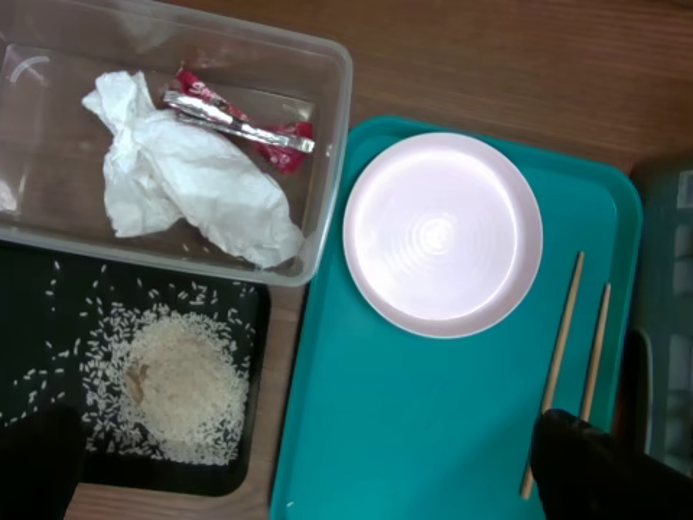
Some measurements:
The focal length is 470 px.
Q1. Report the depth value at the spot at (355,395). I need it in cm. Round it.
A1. 44 cm

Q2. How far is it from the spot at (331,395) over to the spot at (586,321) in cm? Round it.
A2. 26 cm

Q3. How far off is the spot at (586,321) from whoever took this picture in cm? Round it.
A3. 48 cm

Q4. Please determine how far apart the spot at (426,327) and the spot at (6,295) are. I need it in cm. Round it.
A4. 38 cm

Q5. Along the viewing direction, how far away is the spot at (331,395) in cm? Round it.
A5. 43 cm

